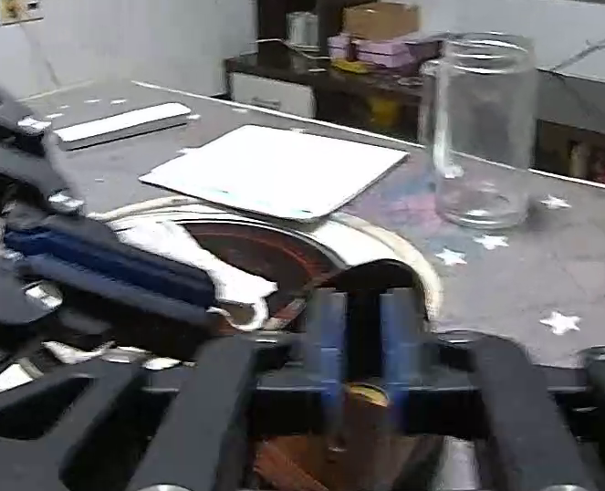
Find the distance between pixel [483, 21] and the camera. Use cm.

Somewhere near 238.9 cm.

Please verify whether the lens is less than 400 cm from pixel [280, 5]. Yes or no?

Yes.

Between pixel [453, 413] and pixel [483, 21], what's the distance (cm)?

I get 253.9 cm.

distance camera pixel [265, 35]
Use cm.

Maybe 280.2 cm.

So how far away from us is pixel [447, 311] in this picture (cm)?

That's 38.6 cm.

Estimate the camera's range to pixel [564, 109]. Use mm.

Around 1945 mm.

